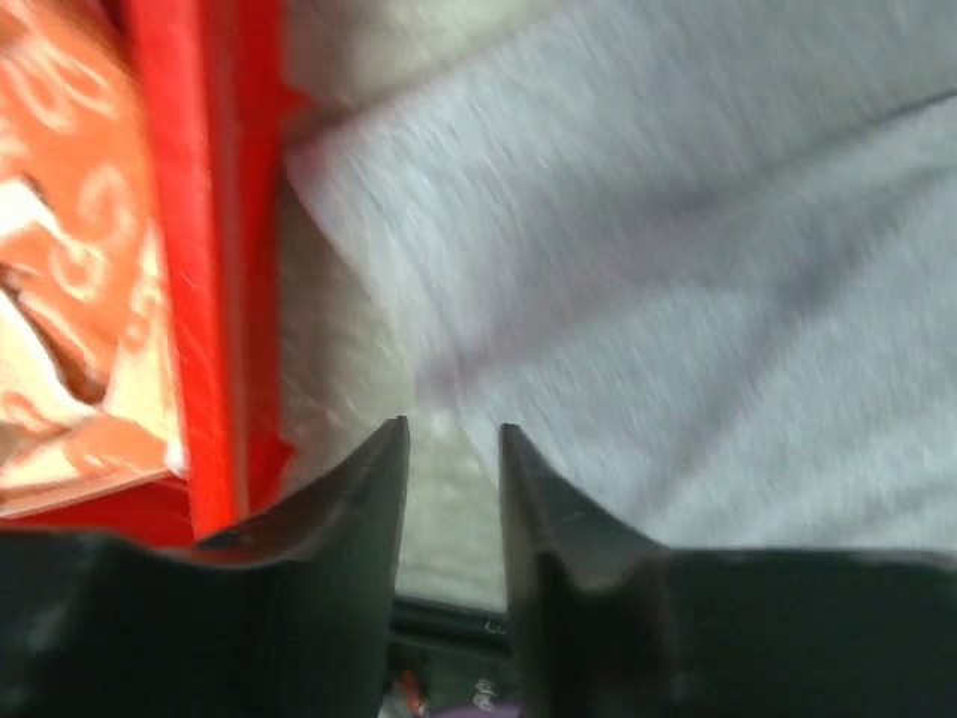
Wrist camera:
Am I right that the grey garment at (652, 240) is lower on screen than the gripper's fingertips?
No.
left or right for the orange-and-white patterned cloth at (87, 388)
Left.
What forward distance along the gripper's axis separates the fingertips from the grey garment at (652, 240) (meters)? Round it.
Around 0.07 meters.
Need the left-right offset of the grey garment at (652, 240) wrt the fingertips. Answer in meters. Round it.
Right: 0.06 meters.
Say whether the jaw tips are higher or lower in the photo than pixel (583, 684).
Higher.
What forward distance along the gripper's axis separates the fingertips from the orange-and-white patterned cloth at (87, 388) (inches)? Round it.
Around 2 inches.
